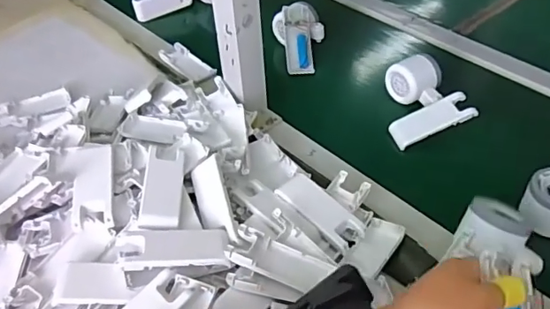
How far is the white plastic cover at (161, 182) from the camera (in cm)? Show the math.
Opposite edges: (156, 145), (145, 228)
Real span ≈ 8.5 cm
Span in pixels = √((156 − 145)² + (228 − 145)²) = 84 px
Focal length ≈ 500 px
Depth = focal length × real span ÷ span in pixels = 500 × 8.5 ÷ 84 = 50.6 cm
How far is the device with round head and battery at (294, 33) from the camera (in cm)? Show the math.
Opposite edges: (299, 1), (299, 74)
Real span ≈ 11.3 cm
Span in pixels = 74 − 1 = 73 px
Depth = focal length × real span ÷ span in pixels = 500 × 11.3 ÷ 73 = 77.4 cm
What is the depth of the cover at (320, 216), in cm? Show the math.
Opposite edges: (289, 180), (357, 241)
Real span ≈ 9.7 cm
Span in pixels = √((357 − 289)² + (241 − 180)²) = 91 px
Depth = focal length × real span ÷ span in pixels = 500 × 9.7 ÷ 91 = 53.3 cm
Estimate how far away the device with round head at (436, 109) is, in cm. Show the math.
Opposite edges: (387, 130), (465, 94)
Real span ≈ 11.2 cm
Span in pixels = √((465 − 387)² + (130 − 94)²) = 86 px
Depth = focal length × real span ÷ span in pixels = 500 × 11.2 ÷ 86 = 65.1 cm
